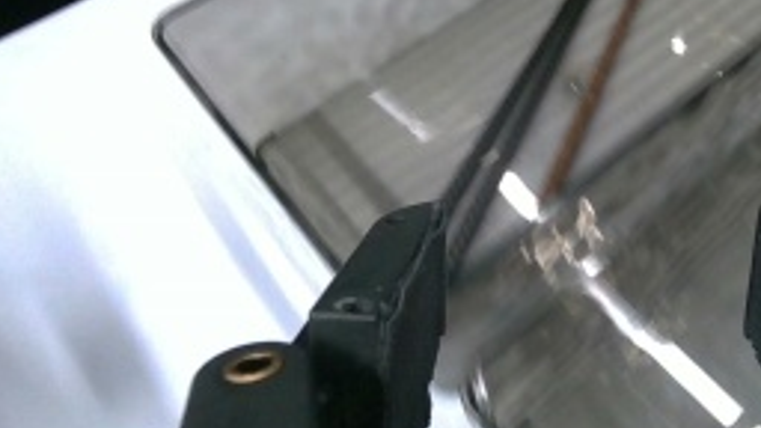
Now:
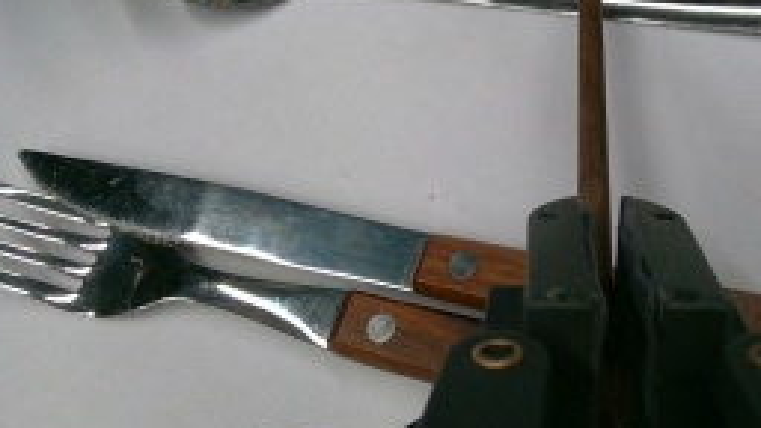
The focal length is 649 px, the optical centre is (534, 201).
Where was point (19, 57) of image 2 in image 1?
out of view
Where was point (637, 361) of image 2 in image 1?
on the gripper
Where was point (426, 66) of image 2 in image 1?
out of view
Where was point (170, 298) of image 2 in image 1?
out of view
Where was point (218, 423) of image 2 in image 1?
out of view
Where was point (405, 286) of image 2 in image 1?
out of view
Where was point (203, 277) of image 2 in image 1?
out of view
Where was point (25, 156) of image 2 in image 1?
out of view
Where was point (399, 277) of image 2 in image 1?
out of view
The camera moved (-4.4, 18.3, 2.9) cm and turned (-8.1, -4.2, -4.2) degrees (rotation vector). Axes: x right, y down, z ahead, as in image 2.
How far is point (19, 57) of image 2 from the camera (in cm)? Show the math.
Same point in image 1: out of view, so can't triangulate
Depth by eye ≈ 17.8 cm
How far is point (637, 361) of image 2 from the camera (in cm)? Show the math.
Same point in image 1: it moves with the camera, so can't triangulate
Depth by eye ≈ 8.0 cm
